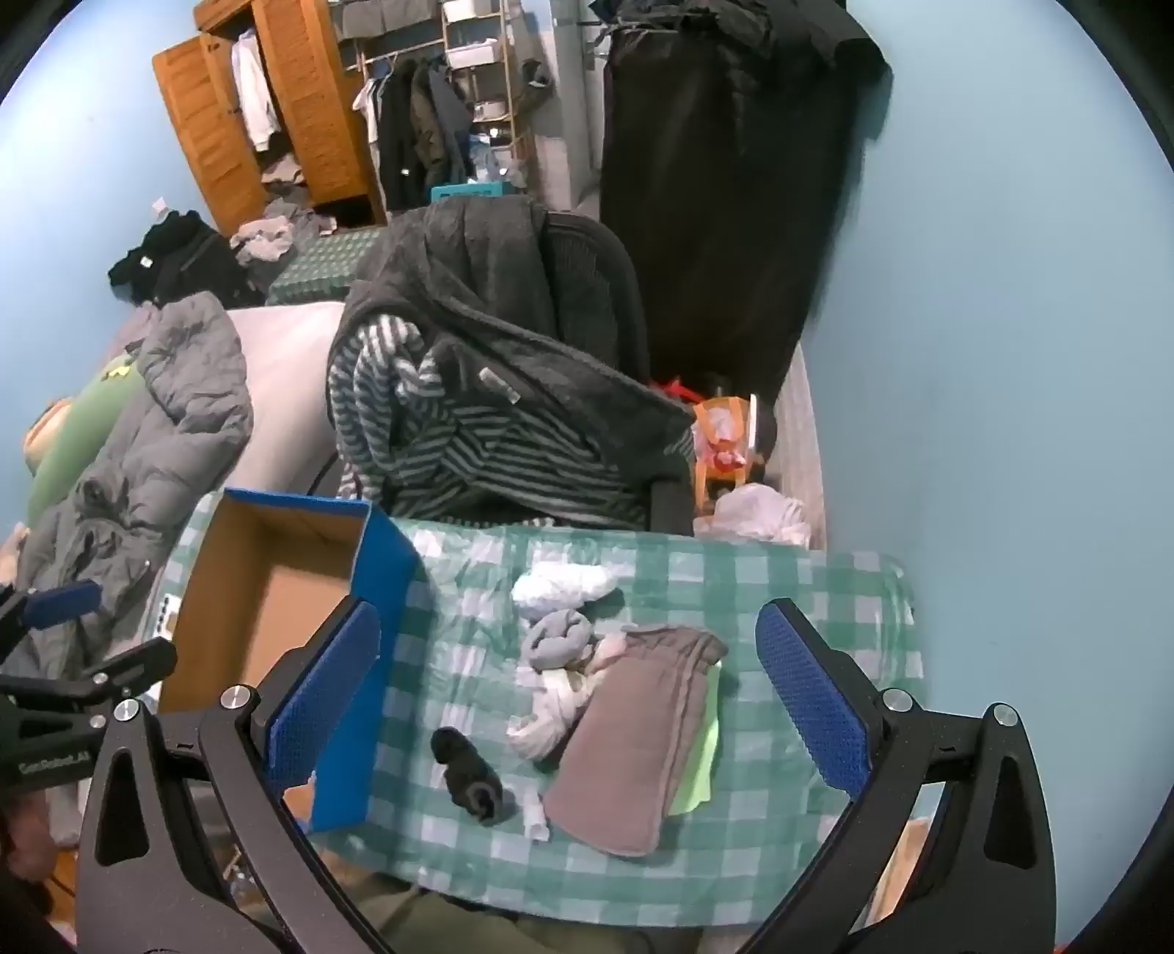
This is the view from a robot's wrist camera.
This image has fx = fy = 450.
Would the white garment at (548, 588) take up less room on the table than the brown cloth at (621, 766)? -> Yes
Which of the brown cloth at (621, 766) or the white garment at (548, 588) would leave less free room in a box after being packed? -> The brown cloth
